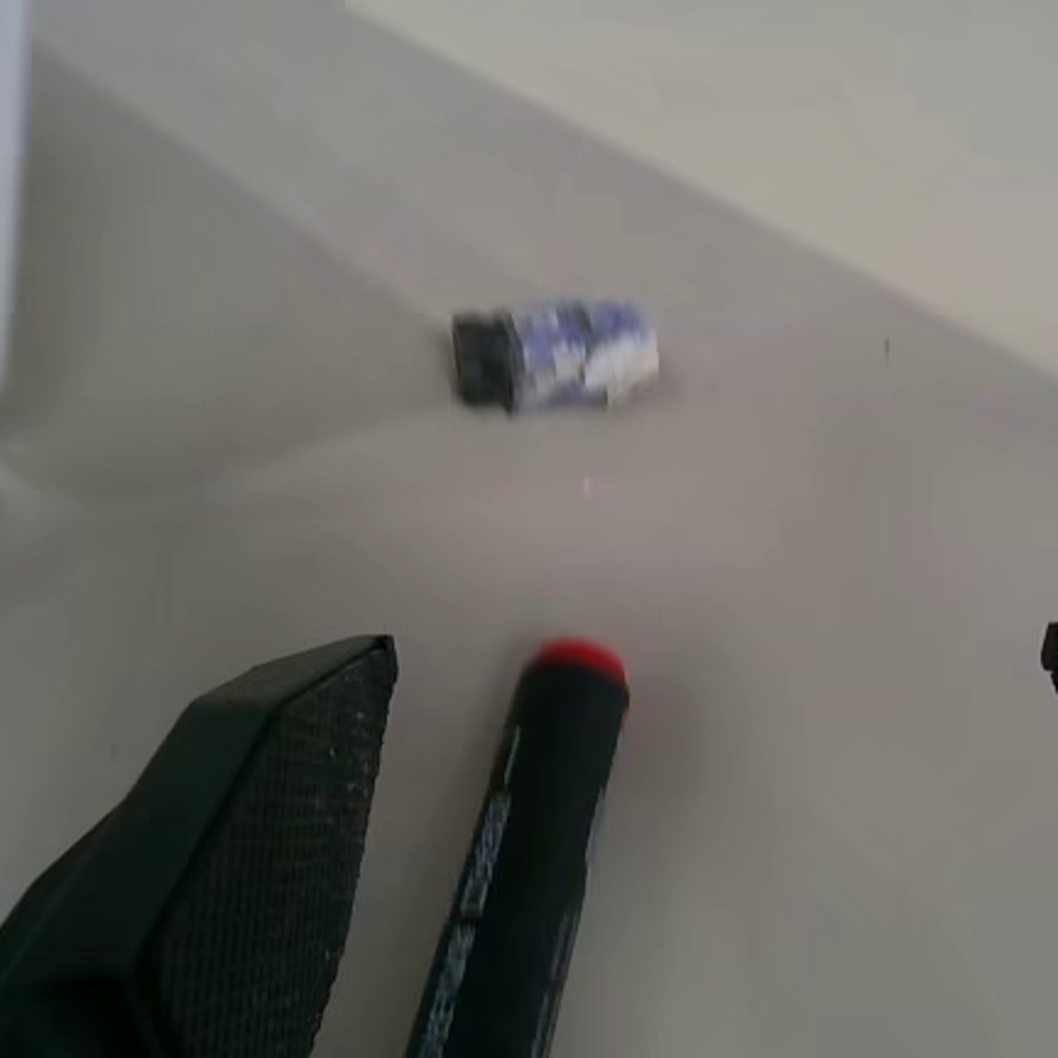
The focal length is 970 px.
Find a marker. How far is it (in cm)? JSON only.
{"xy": [500, 917], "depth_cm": 13.3}
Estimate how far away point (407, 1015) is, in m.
0.137
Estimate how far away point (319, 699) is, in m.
0.081
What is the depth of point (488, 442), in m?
0.195
